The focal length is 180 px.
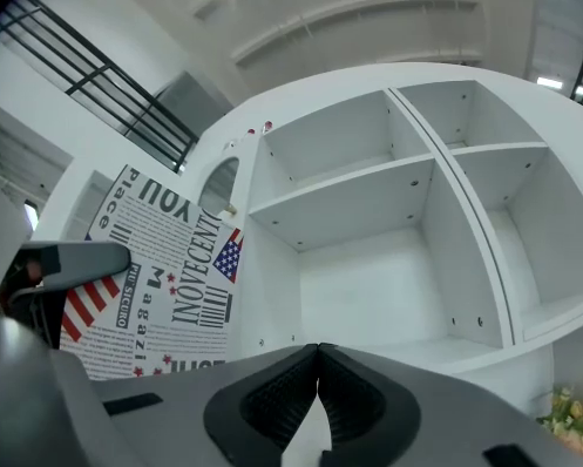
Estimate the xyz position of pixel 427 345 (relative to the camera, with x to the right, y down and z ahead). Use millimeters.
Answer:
(260, 217, 240)

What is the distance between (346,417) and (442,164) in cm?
35.2

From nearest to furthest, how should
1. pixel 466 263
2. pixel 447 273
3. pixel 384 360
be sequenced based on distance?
pixel 384 360
pixel 466 263
pixel 447 273

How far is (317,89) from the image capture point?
1146 millimetres

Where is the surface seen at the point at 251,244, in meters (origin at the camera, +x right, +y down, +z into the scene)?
(-0.087, 0.023, 0.385)

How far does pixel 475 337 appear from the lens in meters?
0.155

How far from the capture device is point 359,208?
377mm

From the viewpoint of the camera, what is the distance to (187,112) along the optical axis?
289.5 cm

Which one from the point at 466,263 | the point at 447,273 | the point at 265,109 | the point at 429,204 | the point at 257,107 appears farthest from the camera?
the point at 257,107

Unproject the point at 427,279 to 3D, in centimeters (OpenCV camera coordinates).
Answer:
(33.8, 11.1, 35.3)

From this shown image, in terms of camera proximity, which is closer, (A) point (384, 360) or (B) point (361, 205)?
(A) point (384, 360)

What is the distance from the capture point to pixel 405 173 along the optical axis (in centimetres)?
27.7

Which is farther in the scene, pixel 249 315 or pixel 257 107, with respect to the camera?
pixel 257 107

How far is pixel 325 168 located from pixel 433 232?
1.525 feet

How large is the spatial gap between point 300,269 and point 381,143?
0.521 m

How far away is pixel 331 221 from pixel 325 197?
8.9 cm

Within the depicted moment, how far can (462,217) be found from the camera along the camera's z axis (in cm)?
18.8

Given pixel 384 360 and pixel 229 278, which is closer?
pixel 384 360

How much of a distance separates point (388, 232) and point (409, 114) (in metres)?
0.311

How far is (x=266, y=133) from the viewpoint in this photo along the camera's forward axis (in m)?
0.559

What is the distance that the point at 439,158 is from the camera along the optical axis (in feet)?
0.762

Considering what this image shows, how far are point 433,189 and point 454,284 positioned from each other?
19.3 cm

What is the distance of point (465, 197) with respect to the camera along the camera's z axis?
186 mm
